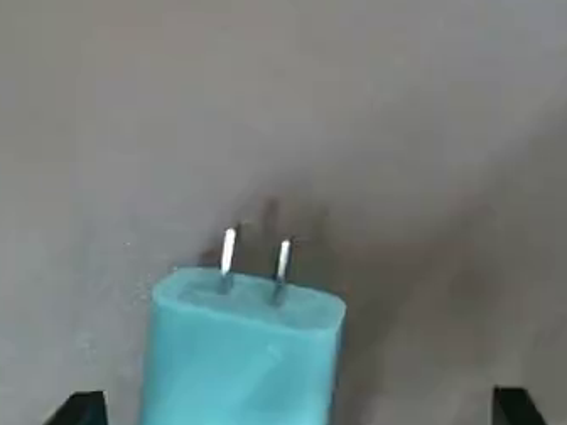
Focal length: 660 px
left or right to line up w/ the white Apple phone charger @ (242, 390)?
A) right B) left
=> B
